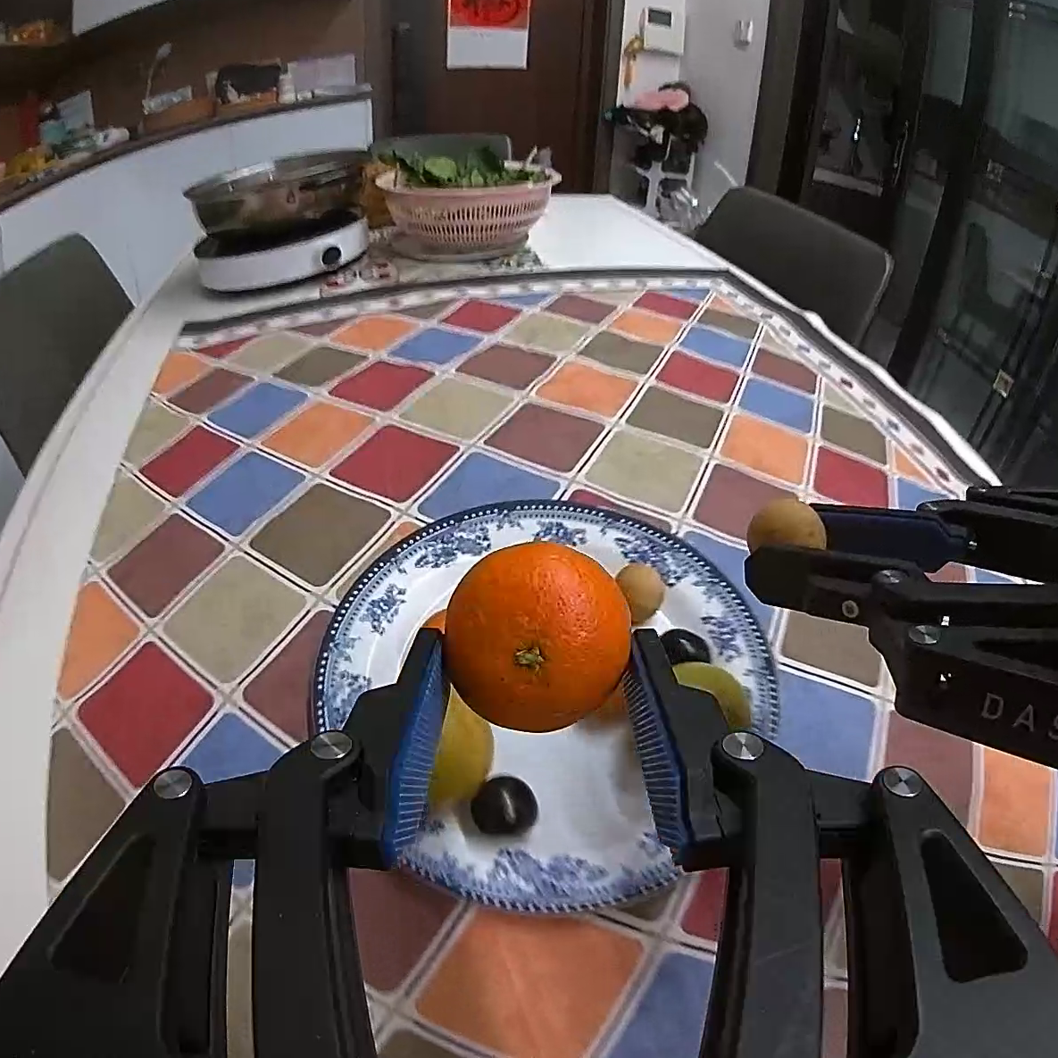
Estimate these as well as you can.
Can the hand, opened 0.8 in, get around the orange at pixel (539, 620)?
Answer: No
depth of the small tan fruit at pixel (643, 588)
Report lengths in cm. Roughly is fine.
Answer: 27 cm
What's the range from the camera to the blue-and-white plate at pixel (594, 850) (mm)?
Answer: 186 mm
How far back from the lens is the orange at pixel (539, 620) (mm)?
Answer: 101 mm
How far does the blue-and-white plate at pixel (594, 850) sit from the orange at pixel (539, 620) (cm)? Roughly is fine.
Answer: 14 cm
